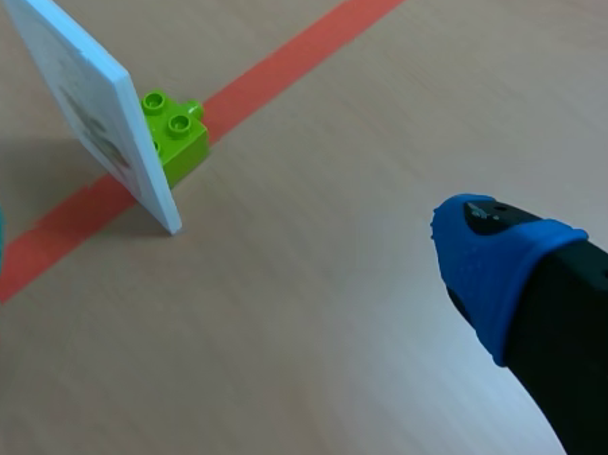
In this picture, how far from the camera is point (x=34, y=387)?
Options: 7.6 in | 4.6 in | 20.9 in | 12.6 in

7.6 in

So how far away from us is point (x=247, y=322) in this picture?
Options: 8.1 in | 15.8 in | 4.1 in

8.1 in

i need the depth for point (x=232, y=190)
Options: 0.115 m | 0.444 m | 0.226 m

0.226 m

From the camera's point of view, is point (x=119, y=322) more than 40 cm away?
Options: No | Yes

No

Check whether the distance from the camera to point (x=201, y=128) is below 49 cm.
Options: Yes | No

Yes

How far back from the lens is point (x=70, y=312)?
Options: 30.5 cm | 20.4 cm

20.4 cm

